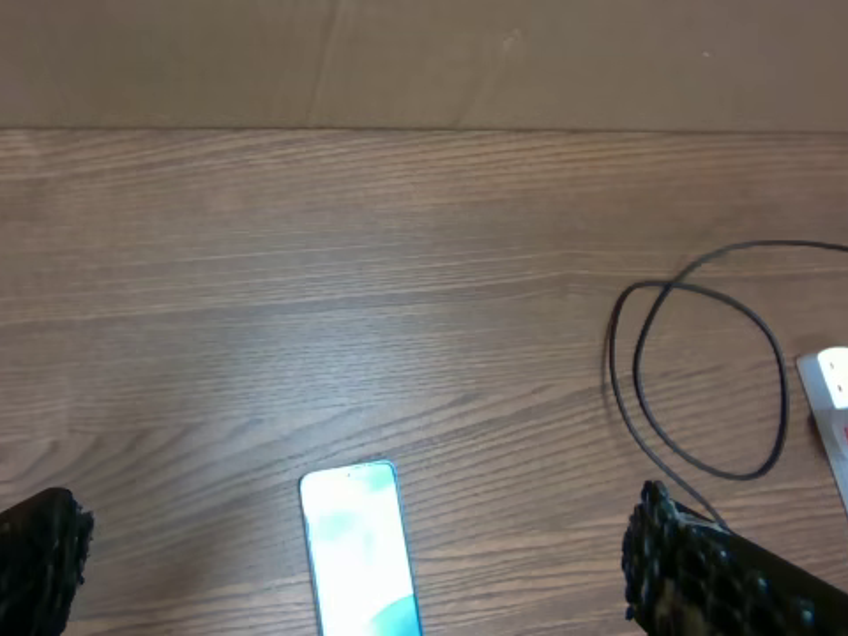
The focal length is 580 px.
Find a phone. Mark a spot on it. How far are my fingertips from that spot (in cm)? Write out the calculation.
Where the fingertips would meet: pixel (358, 522), depth ≈ 9.5 cm
Phone: pixel (348, 495), depth ≈ 44.3 cm
Forward = object depth - fingertip depth = 44.3 - 9.5 = 34.8 cm
Right of the fingertips ≈ -1.1 cm
Down from the fingertips ≈ 10.2 cm
Distance = √(forward² + right² + down²) = √(34.8² + (-1.1)² + 10.2²) = 36.3 cm
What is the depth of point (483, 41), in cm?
45.1
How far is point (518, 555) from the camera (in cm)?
46.8
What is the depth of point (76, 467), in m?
0.414
